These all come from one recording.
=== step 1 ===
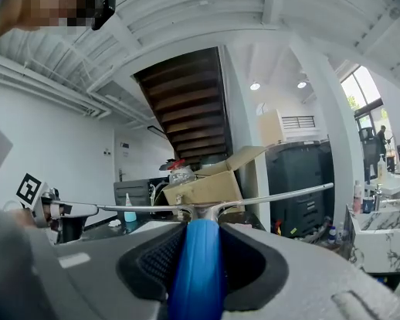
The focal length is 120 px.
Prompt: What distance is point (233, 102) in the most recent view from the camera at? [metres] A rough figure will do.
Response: 1.5 meters

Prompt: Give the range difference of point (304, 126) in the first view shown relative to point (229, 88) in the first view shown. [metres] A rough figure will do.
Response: 2.2 meters

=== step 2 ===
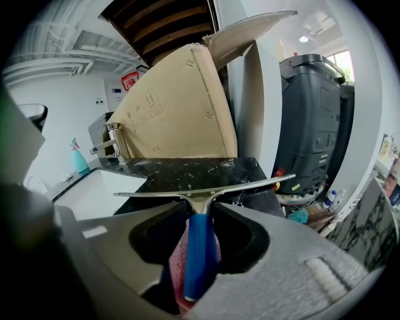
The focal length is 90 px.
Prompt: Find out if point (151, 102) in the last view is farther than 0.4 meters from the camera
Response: No

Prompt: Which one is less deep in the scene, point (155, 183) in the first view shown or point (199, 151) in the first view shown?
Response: Point (155, 183) in the first view shown

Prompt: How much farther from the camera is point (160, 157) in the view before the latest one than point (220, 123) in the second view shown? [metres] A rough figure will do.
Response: 4.0 meters

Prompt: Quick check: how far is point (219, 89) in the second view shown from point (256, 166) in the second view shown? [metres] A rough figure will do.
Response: 0.2 meters

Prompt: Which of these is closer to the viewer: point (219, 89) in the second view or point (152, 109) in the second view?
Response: Point (219, 89) in the second view

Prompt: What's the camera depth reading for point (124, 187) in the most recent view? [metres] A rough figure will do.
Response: 0.2 meters

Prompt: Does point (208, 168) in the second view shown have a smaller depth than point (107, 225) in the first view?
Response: Yes

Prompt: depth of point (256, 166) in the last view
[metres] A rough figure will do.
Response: 0.2 meters

